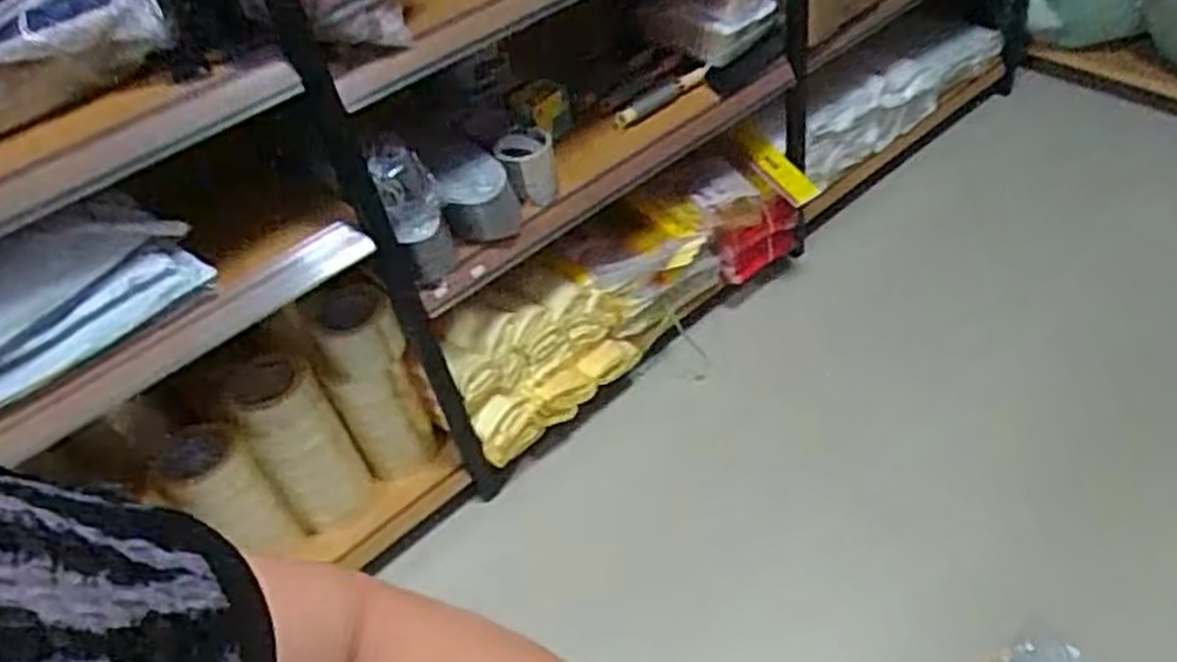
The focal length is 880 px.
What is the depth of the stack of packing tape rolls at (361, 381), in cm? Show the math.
Edges: (334, 286), (405, 477)
Actual size ≈ 35.1 cm
Apparent size = √((405 - 334)² + (477 - 286)²) = 204 px
Depth = focal length · actual size / apparent size = 880 · 35.1 / 204 = 151.4 cm
